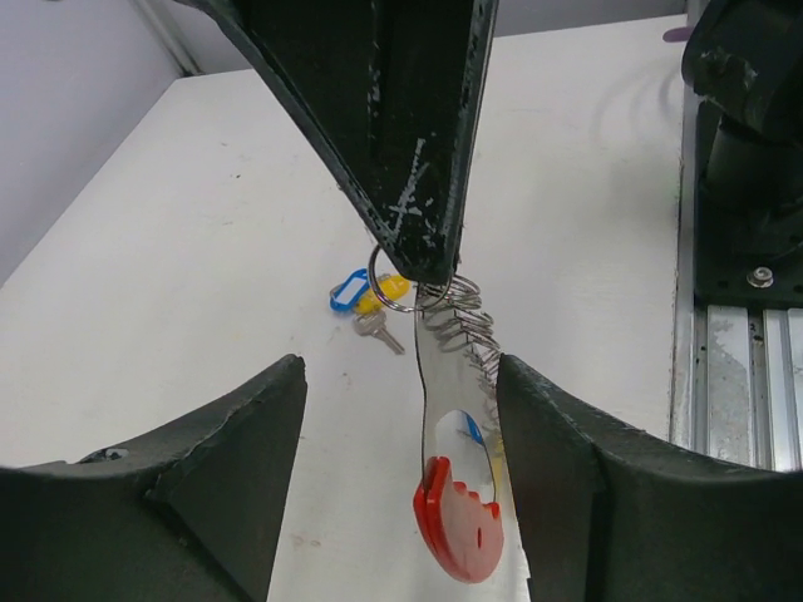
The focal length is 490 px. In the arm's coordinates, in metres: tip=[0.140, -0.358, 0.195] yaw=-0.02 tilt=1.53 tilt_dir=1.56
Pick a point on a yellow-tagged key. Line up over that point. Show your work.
Yellow-tagged key: at (394, 287)
Where the gripper would land: (489, 513)
Error right in the picture ~ -0.057 m
Error up in the picture ~ 0.174 m
Picture right, in the arm's axes = (cos(yaw), sin(yaw)) = (cos(-0.02), sin(-0.02)) = (1.000, -0.020)
Picture up, in the arm's axes = (-sin(yaw), cos(yaw)) = (0.020, 1.000)
Move = error right * picture right + error up * picture up = -0.057 * (1.000, -0.020) + 0.174 * (0.020, 1.000) = (-0.054, 0.175) m
Target = tip + move = (0.140, -0.358) + (-0.054, 0.175) = (0.086, -0.183) m
Distance to move = sqrt((-0.054)**2 + 0.175**2) = 0.183 m
Lined up before moving (within 0.02 m)? 0.183 >= 0.02, so no
